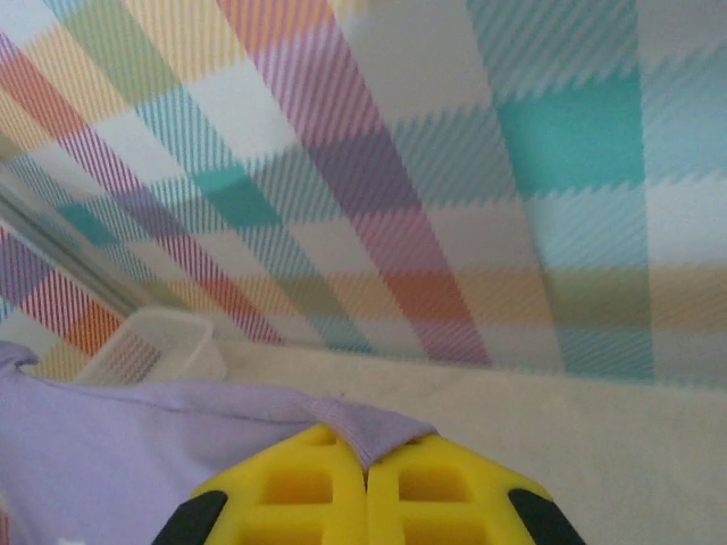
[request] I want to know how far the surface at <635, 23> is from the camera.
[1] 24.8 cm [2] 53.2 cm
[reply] 1
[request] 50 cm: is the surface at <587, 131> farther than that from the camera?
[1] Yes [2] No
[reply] 2
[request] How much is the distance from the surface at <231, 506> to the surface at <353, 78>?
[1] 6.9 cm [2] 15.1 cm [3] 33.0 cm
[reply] 3
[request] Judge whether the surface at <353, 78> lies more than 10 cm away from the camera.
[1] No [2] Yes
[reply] 2
